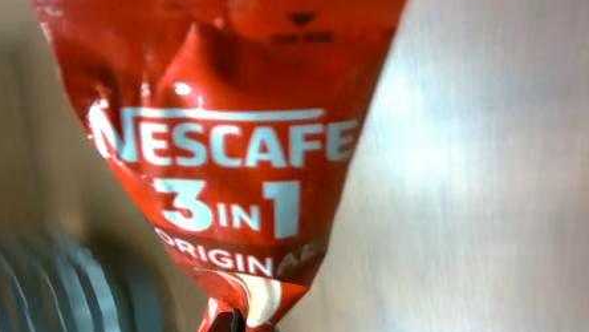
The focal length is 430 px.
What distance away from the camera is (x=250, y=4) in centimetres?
5.8

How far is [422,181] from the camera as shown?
0.194m

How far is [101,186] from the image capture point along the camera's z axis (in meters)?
0.463

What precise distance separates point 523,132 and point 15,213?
752 millimetres

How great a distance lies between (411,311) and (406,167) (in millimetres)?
68

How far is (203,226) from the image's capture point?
68mm

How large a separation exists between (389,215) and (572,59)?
9.4 centimetres

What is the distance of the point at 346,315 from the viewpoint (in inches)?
9.26

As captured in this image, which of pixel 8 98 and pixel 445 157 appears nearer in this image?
pixel 445 157

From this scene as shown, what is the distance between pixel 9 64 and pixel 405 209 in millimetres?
699

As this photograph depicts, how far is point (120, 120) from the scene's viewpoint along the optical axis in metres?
0.063

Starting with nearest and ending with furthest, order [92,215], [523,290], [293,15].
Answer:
[293,15] < [523,290] < [92,215]

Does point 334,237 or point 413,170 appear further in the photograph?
point 334,237

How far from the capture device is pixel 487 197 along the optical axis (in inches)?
6.93

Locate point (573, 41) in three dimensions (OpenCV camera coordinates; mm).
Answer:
(90, -40, 151)

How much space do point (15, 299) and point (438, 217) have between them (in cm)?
31.8

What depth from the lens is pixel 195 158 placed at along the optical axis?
0.208 feet

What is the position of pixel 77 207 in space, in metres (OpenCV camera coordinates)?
(-0.286, 0.055, 0.538)

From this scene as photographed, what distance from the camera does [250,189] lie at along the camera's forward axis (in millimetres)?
65

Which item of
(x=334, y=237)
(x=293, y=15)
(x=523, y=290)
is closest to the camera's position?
(x=293, y=15)

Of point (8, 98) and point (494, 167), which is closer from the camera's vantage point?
point (494, 167)

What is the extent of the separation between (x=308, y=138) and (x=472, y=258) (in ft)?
0.478

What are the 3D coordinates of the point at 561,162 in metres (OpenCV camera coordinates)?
(0.091, -0.001, 0.157)
